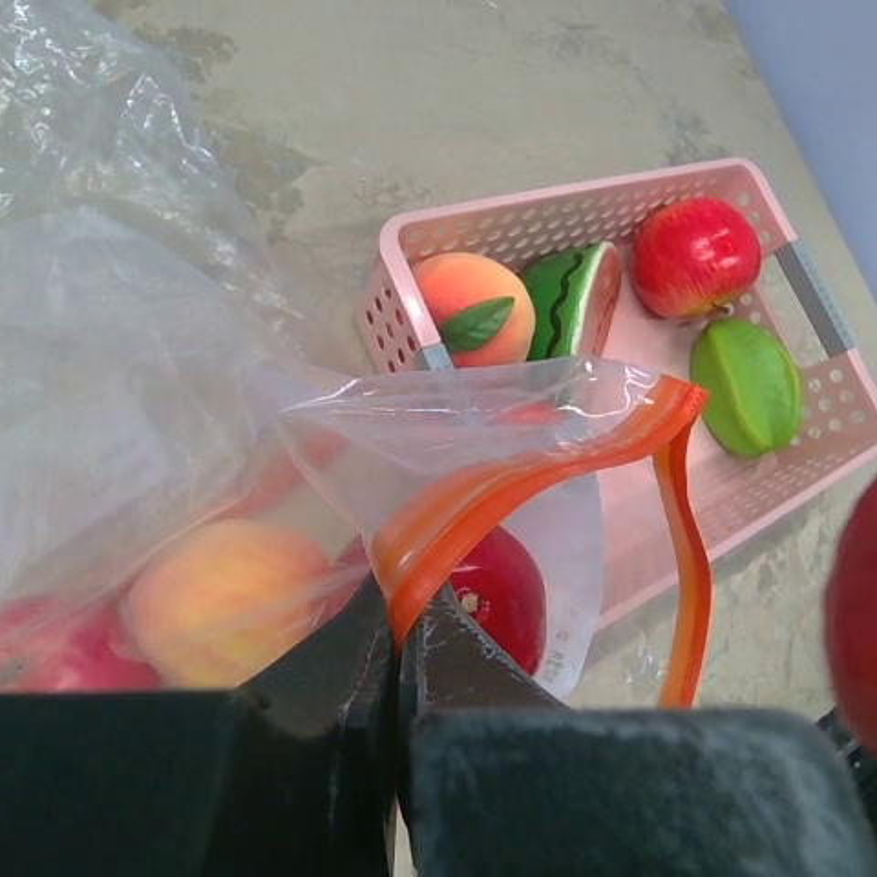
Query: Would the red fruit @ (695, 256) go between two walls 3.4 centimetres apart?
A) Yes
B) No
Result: B
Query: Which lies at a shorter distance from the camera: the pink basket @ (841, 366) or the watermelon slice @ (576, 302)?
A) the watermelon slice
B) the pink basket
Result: A
